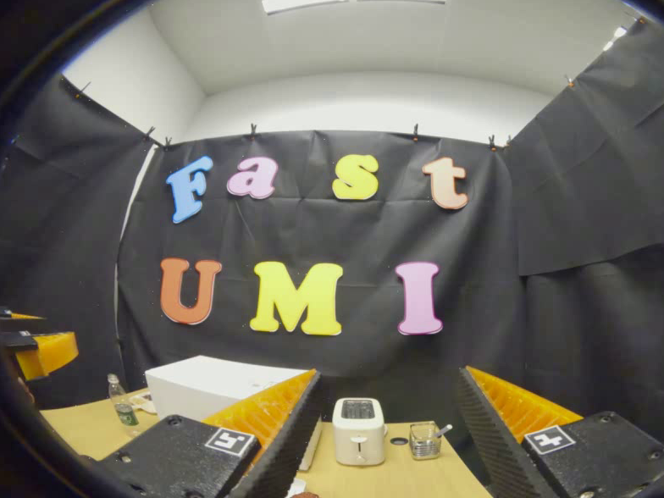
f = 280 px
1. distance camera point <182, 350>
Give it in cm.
99.1 centimetres
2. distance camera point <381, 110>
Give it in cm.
152.2 centimetres
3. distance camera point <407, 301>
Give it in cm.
101.6 centimetres
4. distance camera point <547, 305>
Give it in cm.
77.3 centimetres
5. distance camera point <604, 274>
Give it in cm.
50.8 centimetres
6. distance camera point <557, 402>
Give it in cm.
56.5 centimetres
